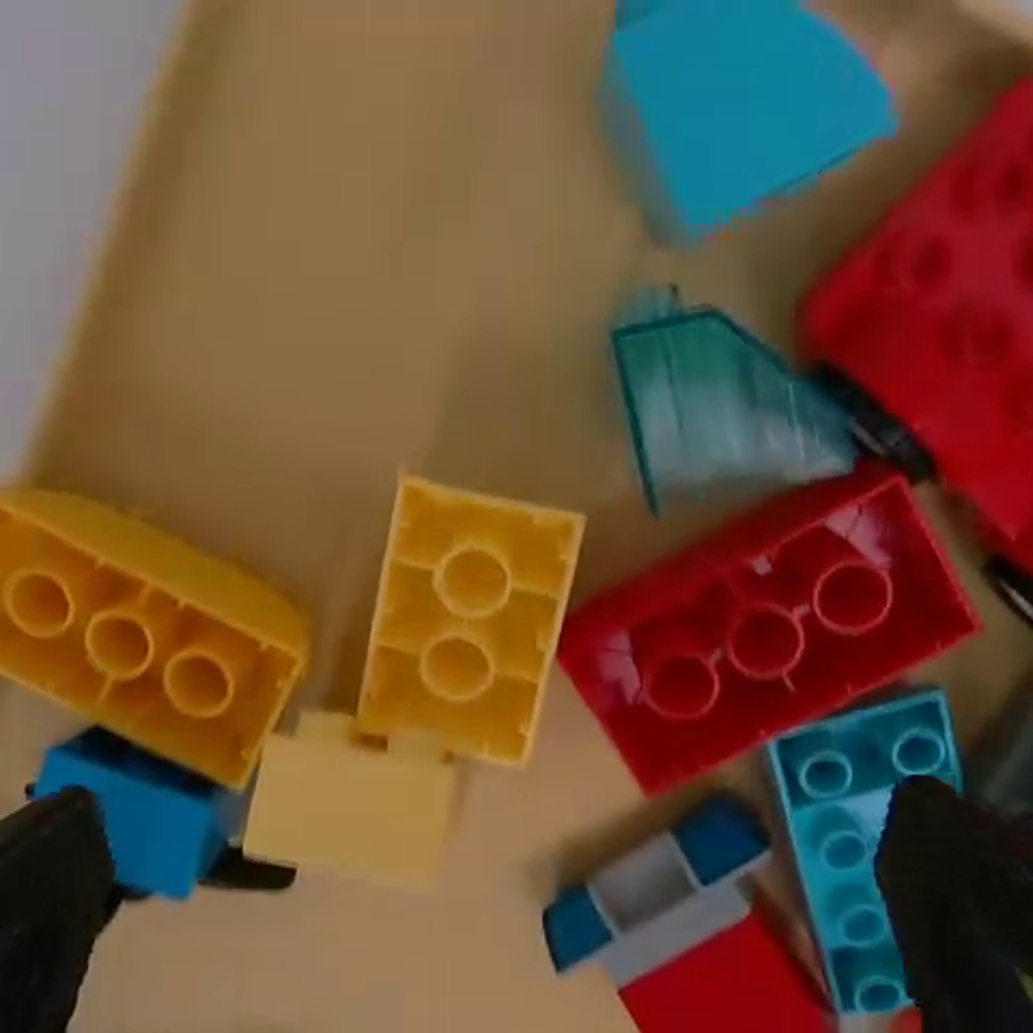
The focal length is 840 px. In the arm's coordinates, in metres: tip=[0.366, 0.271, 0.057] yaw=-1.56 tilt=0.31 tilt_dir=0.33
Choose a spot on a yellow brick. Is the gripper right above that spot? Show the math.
Yellow brick: at (470, 625)
Where the gripper would land: (528, 655)
Error right in the image ≈ -0.011 m
Error up in the image ≈ 0.006 m
Image right, in the arm's axes = (cos(yaw), sin(yaw)) = (cos(-1.56), sin(-1.56)) = (0.011, -1.000)
Image up, in the arm's axes = (-sin(yaw), cos(yaw)) = (1.000, 0.011)
Move = error right × image right + error up × image up = -0.011 × (0.011, -1.000) + 0.006 × (1.000, 0.011) = (0.006, 0.011) m
Target = tip + move = (0.366, 0.271) + (0.006, 0.011) = (0.372, 0.282) m
Distance to move = √(0.006² + 0.011²) = 0.013 m
Lined up (within 0.02 m)? 0.013 < 0.02, so yes
